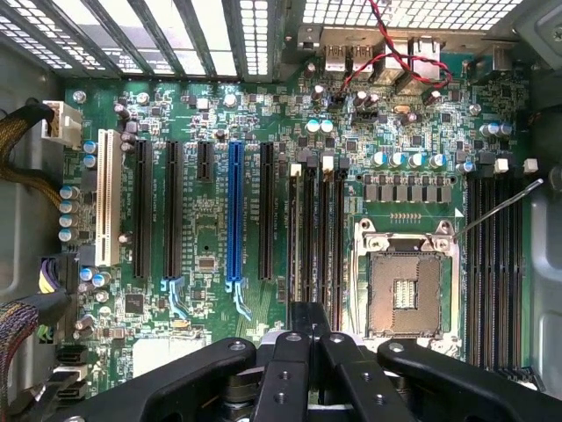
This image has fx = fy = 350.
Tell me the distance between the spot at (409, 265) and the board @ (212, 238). Roughly 5.3 inches
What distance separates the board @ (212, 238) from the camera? Roughly 9.2 inches
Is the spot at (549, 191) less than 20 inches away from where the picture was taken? Yes
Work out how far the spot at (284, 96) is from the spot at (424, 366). Roughly 7.5 inches
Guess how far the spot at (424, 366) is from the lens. Roughly 3.7 inches
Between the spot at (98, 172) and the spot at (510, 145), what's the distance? Roughly 11.0 inches
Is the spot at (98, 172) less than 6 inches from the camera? No
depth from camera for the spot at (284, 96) Roughly 9.3 inches
